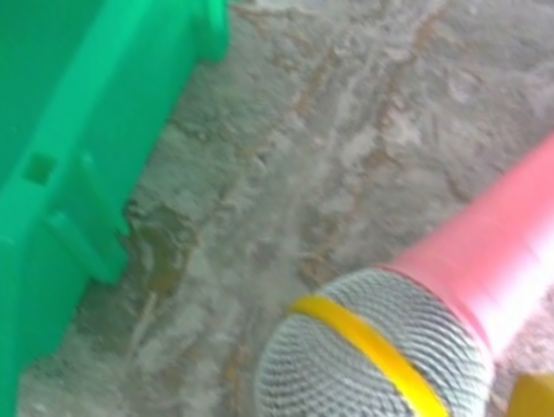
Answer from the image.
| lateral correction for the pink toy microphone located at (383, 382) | right |
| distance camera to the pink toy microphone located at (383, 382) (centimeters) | 12.8 |
